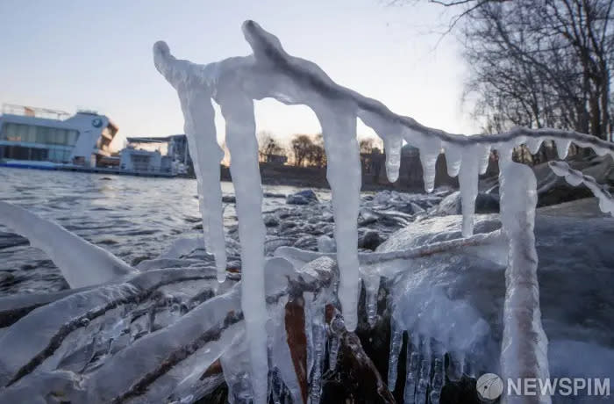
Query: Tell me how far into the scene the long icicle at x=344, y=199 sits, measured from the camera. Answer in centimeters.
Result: around 48.5 centimeters
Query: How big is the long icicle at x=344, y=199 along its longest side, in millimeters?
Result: around 260 millimeters
